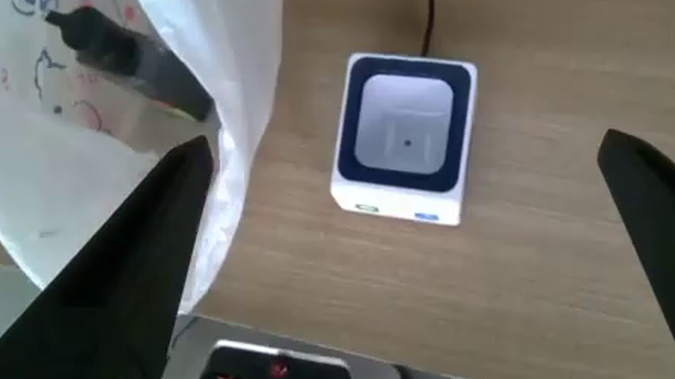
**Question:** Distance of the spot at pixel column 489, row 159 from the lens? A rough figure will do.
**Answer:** 386 millimeters.

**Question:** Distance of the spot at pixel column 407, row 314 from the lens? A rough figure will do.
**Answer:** 375 millimeters.

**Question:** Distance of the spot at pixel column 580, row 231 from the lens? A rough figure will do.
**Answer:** 362 millimeters.

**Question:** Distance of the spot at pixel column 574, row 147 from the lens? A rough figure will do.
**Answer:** 374 millimeters.

